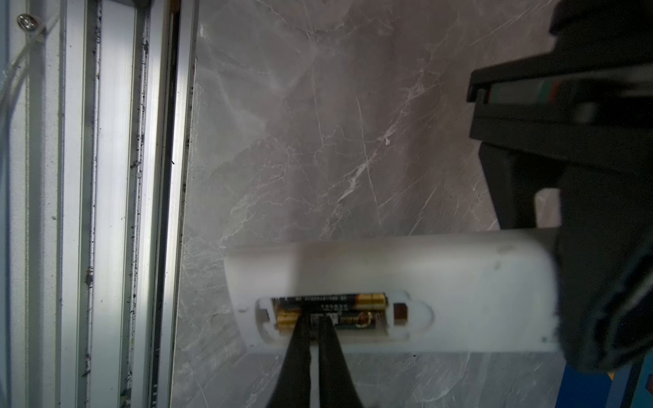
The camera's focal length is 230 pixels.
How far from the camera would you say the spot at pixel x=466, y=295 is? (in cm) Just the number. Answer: 8.3
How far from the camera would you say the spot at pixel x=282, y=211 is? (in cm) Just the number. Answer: 23.1
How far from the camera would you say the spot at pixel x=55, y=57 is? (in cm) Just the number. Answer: 16.3
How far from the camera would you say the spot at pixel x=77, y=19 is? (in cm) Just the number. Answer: 16.5
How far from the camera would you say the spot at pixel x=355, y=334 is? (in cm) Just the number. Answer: 9.5
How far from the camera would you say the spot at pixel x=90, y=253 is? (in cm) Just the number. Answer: 18.6
